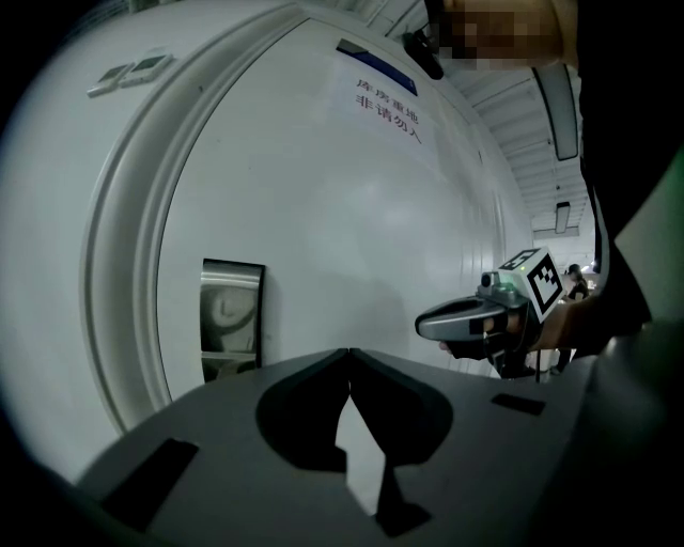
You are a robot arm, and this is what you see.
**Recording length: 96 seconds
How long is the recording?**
96 seconds

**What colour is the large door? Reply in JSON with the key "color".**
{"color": "white"}

**Report the depth value at the point at column 475, row 205.**
Around 17.1 inches.

**Guess how far the lock plate seen at column 231, row 321 is from the lens.**
Around 5.9 inches.

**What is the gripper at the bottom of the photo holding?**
Nothing

**Quick one: depth of the point at column 196, row 250?**
Around 5.6 inches.

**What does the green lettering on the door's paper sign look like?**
The lettering on the paper sign isn't green; it is a dark reddish or purple colour, in Chinese characters.

